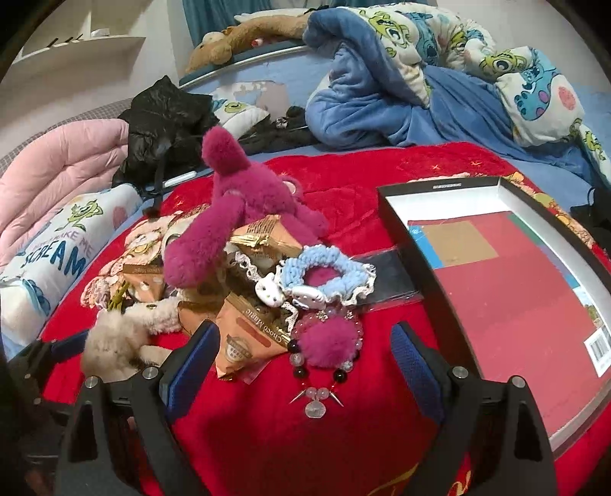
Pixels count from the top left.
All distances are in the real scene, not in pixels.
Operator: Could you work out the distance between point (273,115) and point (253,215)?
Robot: About 1.121 m
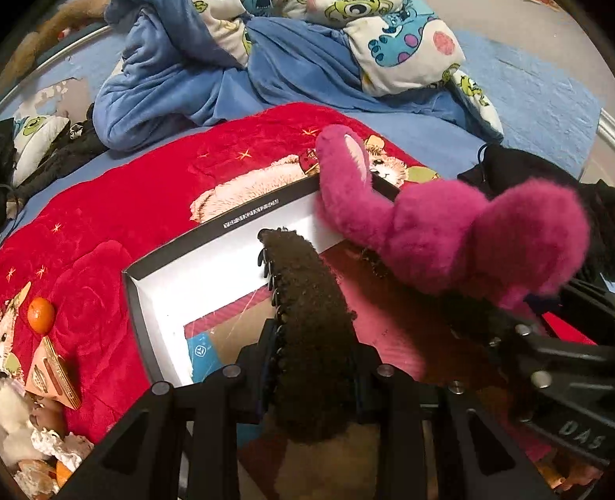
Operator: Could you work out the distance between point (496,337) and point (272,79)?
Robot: About 0.606 m
